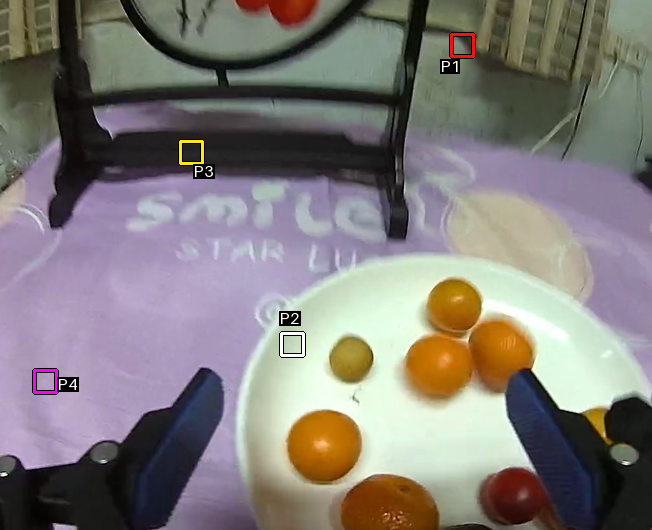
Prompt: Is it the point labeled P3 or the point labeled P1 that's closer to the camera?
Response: The point labeled P3 is closest.

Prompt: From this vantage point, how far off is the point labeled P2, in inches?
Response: Approximately 8.9 inches.

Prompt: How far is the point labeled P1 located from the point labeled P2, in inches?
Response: 36.6 inches

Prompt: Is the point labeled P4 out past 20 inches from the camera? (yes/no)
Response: no

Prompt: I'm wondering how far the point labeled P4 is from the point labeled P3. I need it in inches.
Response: My estimate is 10.2 inches.

